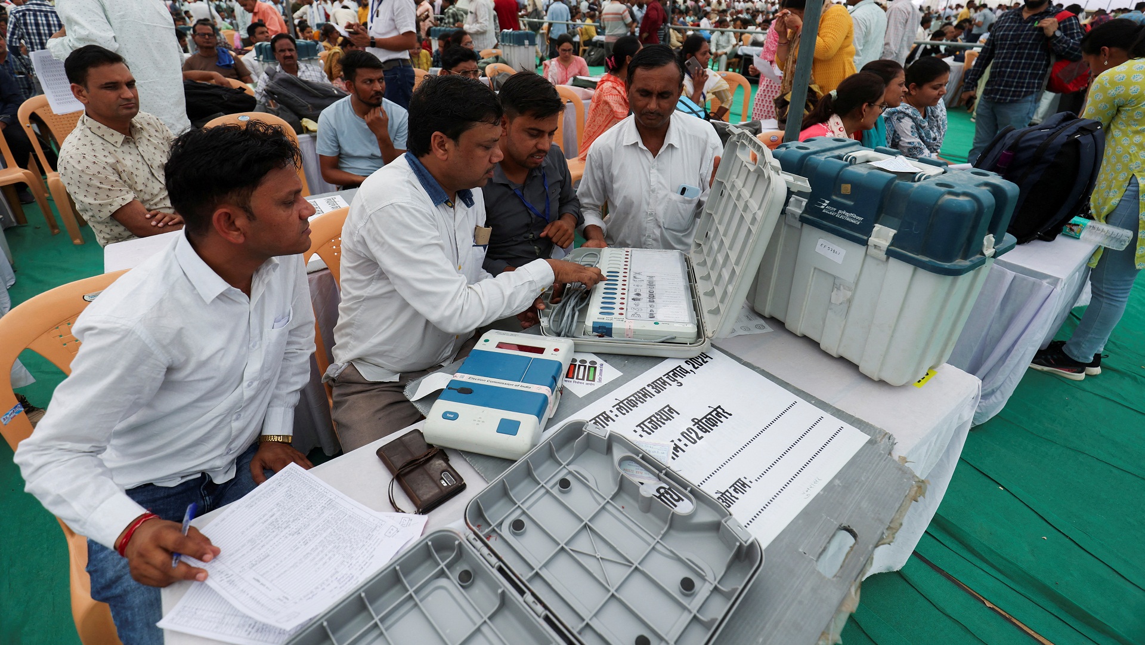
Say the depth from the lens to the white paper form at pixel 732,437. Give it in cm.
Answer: Around 106.1 centimeters.
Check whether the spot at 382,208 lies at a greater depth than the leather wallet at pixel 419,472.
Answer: Yes.
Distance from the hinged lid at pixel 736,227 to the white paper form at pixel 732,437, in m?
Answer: Around 0.458 meters.
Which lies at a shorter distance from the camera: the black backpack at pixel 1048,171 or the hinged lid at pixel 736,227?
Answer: The hinged lid.
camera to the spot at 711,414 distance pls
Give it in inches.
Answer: Around 43.6 inches.
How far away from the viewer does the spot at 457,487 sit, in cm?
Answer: Around 96.3 centimeters.
